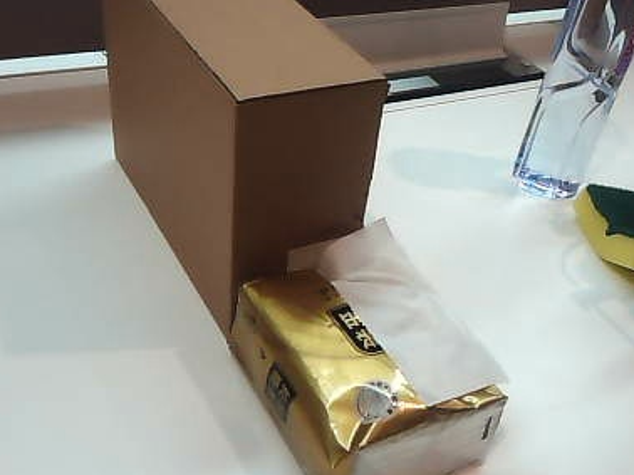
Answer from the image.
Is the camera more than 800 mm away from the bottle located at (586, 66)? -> no
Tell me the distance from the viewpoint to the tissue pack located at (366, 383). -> ~385 mm
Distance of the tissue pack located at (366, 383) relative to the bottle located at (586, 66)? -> ~359 mm
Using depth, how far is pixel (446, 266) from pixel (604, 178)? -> ~237 mm
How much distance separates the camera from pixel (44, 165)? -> ~615 mm
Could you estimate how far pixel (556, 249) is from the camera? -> ~611 mm
